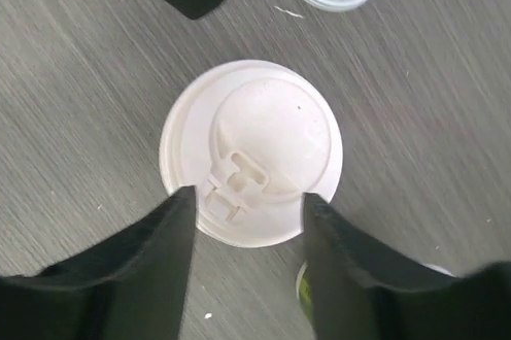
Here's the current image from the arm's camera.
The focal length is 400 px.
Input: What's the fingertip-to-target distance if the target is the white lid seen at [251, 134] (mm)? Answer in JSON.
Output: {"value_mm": 44}
